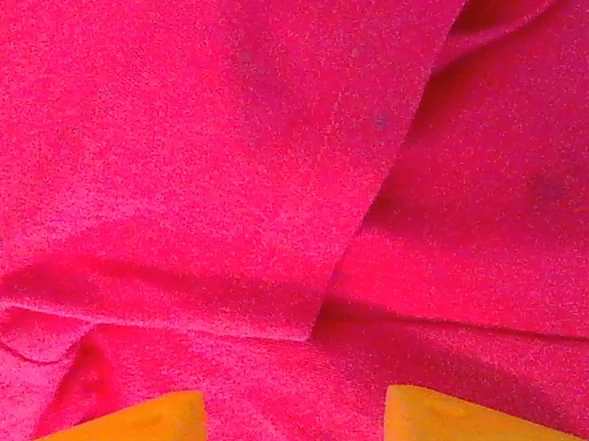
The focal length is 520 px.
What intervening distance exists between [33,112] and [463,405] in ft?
0.459

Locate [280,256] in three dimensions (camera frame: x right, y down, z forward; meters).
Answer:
(-0.004, 0.009, 0.136)

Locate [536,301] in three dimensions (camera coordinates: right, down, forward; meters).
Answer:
(0.057, 0.019, 0.122)

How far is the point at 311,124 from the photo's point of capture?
12.4 centimetres

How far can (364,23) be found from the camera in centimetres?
11.0

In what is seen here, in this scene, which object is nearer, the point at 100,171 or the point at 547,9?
the point at 547,9

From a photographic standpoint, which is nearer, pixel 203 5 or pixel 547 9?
pixel 547 9

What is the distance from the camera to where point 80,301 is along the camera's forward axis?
0.481 ft

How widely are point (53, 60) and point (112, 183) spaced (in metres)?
0.038

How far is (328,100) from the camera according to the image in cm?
11.9

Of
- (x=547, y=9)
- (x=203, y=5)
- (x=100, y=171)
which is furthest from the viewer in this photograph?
(x=100, y=171)

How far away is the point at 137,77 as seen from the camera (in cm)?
13.5

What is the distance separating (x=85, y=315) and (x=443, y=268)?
9.7 cm

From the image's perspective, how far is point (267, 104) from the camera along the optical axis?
12.6 cm

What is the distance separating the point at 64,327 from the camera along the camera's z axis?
15.1cm

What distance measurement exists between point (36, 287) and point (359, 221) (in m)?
0.094

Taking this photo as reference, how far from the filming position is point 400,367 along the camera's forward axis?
0.135 meters

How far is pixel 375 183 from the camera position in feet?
0.406

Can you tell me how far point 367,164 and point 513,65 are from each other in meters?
0.037

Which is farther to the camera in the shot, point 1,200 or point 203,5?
point 1,200

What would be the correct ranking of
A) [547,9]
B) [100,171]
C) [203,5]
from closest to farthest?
[547,9] < [203,5] < [100,171]

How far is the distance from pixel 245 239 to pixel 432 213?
0.048 meters

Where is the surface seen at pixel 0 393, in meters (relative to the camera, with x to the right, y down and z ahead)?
(-0.097, 0.057, 0.169)
